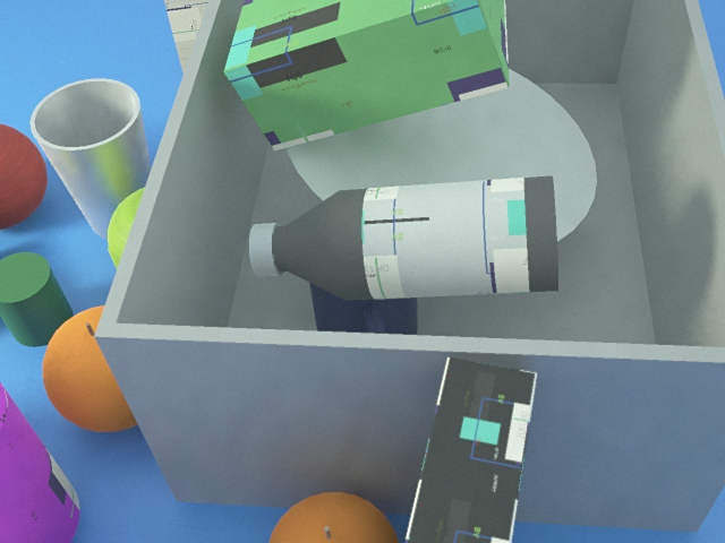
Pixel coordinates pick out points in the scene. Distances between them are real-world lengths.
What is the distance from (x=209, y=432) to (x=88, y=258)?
25.0cm

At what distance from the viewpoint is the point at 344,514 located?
0.444 meters

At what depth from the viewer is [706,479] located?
1.458 ft

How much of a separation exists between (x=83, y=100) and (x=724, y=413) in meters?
0.469

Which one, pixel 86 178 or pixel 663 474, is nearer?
pixel 663 474

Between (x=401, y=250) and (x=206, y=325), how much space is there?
156mm

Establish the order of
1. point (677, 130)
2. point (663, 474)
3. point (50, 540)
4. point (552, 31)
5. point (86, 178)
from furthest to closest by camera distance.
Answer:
point (552, 31)
point (86, 178)
point (677, 130)
point (50, 540)
point (663, 474)

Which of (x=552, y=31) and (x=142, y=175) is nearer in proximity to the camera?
(x=142, y=175)

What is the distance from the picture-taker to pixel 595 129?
704mm

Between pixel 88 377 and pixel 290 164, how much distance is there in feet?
0.860

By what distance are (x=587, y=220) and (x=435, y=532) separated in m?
0.370

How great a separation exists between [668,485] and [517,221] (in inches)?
6.25

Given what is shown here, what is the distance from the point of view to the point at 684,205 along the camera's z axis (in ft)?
1.681

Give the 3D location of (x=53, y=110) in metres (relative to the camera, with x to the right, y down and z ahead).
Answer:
(-0.217, -0.113, 0.616)

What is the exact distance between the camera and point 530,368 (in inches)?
14.98

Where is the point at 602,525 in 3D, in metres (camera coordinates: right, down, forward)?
(0.136, 0.144, 0.497)

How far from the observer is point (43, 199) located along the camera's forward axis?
691 millimetres

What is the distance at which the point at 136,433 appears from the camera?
1.813 feet

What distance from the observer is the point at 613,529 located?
49.7 centimetres

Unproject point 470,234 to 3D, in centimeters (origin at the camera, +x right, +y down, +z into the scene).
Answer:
(5.5, -1.9, 44.5)

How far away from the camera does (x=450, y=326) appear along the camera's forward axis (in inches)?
23.19

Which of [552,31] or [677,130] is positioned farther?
[552,31]

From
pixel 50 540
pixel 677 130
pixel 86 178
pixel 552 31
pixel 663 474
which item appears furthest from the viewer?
pixel 552 31
